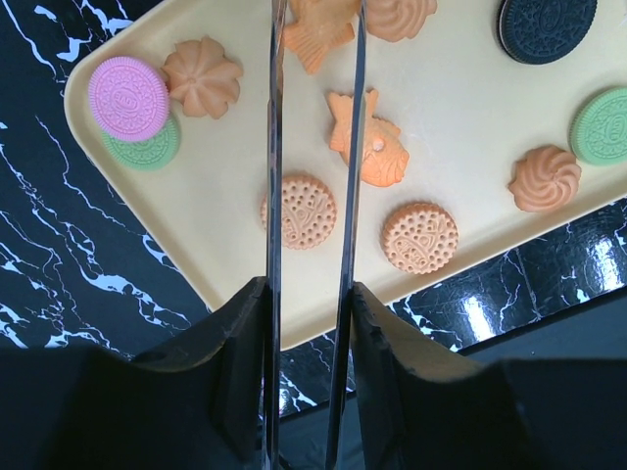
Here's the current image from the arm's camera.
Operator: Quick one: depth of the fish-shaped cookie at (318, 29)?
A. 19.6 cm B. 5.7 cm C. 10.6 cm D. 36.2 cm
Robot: A
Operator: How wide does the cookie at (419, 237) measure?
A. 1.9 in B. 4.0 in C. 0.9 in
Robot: A
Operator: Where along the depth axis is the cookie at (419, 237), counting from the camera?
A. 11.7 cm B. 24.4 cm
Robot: B
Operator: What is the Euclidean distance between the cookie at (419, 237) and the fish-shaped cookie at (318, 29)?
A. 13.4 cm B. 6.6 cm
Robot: A
